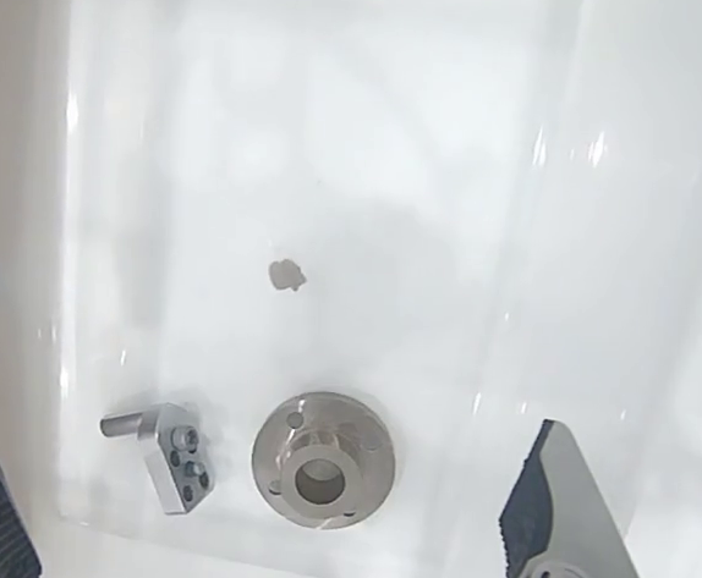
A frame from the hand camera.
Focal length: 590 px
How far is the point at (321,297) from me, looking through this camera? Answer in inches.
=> 8.5 inches
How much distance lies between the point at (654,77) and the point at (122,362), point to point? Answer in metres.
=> 0.199 metres
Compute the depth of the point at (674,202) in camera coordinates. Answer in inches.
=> 8.5 inches
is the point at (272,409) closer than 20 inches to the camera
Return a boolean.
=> true
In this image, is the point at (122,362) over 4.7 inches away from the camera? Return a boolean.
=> true
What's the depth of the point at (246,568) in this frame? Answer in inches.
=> 9.0 inches
